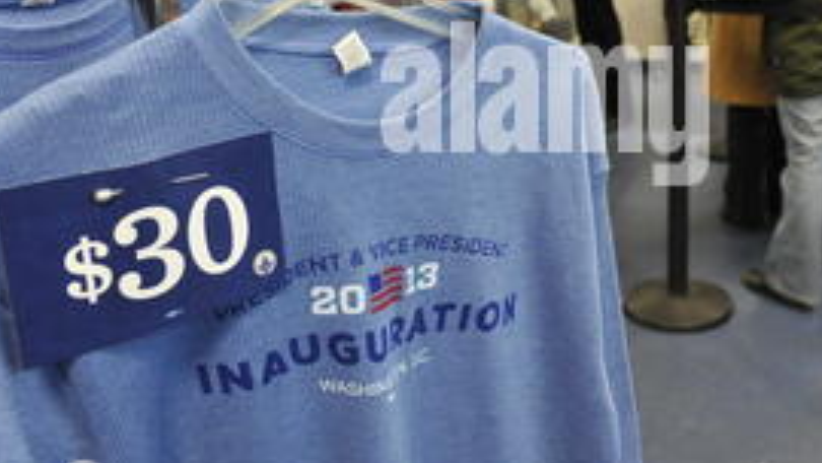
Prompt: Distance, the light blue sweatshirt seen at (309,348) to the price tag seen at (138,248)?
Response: 0.7 ft

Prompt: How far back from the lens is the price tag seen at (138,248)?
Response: 4.2 ft

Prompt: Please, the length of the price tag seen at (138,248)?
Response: 0.9 ft

